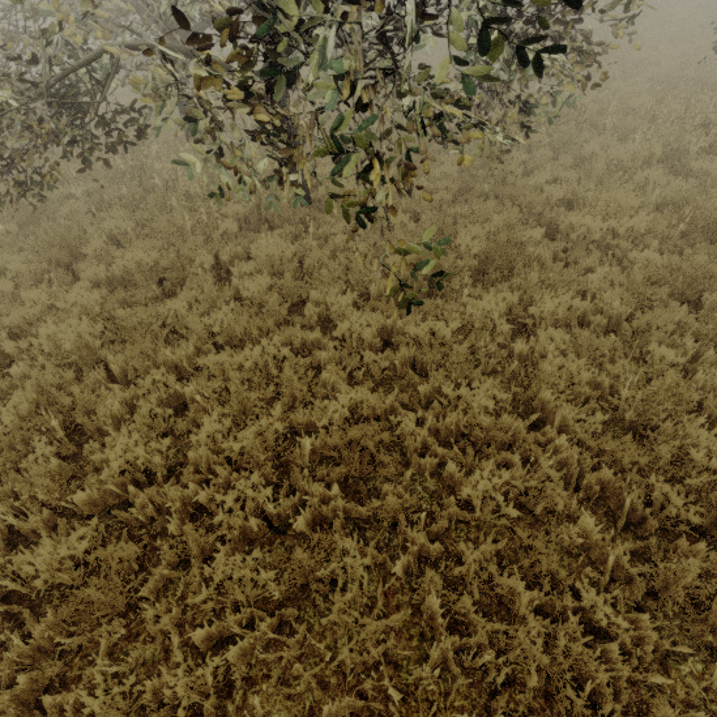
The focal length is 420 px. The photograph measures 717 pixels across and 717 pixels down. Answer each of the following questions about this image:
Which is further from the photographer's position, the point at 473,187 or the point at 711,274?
the point at 473,187

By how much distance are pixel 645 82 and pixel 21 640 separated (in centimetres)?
1939

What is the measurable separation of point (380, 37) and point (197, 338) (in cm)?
407

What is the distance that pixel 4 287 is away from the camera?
6.59m

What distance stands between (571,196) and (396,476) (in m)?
7.04

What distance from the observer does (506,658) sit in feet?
9.35

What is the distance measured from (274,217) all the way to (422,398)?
4.81m

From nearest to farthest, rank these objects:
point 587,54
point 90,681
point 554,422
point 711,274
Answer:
point 90,681
point 554,422
point 711,274
point 587,54

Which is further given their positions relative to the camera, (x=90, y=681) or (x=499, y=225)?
(x=499, y=225)

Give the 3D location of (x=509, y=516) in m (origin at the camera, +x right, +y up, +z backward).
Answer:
(1.38, -1.46, -3.83)

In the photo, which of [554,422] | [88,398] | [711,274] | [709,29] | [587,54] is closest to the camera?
[554,422]

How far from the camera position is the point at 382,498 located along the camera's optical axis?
3.86 metres

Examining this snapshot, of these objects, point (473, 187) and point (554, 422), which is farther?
point (473, 187)

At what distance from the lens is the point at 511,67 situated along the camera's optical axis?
18.6 feet

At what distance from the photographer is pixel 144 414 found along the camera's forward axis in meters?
4.43

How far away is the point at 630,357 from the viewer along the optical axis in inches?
199

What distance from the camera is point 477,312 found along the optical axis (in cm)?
528

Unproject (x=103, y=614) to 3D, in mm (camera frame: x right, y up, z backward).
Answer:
(-2008, -2018, -3101)

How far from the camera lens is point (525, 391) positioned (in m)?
4.99

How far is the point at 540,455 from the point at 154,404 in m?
4.12

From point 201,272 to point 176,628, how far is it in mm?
5019

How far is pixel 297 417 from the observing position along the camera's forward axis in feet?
14.6

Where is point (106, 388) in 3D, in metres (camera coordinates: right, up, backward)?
(-3.19, -0.39, -5.12)
